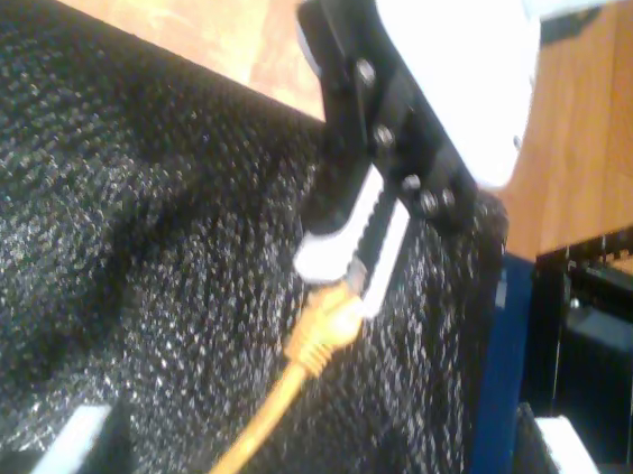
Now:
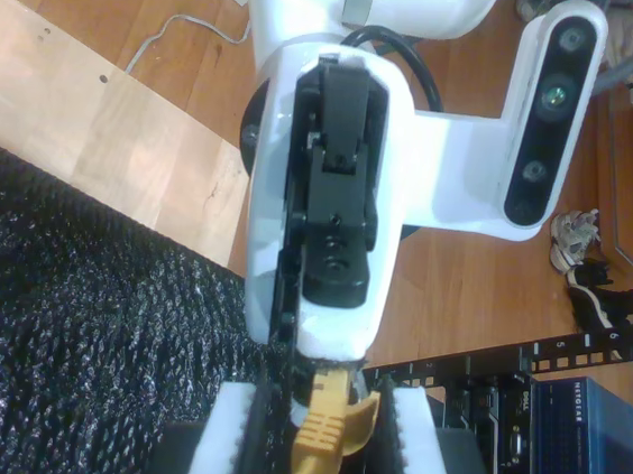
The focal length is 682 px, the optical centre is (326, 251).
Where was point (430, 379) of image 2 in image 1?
[625, 251]
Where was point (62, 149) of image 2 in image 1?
[237, 58]
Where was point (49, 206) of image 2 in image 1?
[221, 103]
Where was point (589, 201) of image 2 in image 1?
out of view
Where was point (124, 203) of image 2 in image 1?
[297, 104]
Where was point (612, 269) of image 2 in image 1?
out of view
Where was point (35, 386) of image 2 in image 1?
[225, 261]
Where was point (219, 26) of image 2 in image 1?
out of view
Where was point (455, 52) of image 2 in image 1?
out of view
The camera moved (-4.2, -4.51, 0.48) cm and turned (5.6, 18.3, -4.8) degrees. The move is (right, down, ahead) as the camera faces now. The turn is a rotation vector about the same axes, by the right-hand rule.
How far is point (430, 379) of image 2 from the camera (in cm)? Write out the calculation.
Match in image 1: (625, 251)
Lens distortion: small
With the camera's turn undone = (625, 251) rotated by (-5.6, -18.3, 4.8) degrees = (388, 330)
Parallax in y = 330 - 379 = -49 px
Pixels from centre = 330 - 251 = 79 px
Depth = (focal length * move down - pixels from centre * move ahead) / parallax = (682 * (-4.51) - 79 * 0.48) / (-49) = (-3075.82 - 37.92) / (-49) = -3113.74 / (-49) = 63.5 cm
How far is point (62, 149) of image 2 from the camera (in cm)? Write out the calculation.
Match in image 1: (237, 58)
Lens distortion: small
With the camera's turn undone = (237, 58) rotated by (-5.6, -18.3, 4.8) degrees = (18, 97)
Parallax in y = 97 - 149 = -52 px
Pixels from centre = 97 - 251 = -154 px
Depth = (focal length * move down - pixels from centre * move ahead) / parallax = (682 * (-4.51) - (-154) * 0.48) / (-52) = (-3075.82 - (-73.92)) / (-52) = -3001.9 / (-52) = 57.7 cm
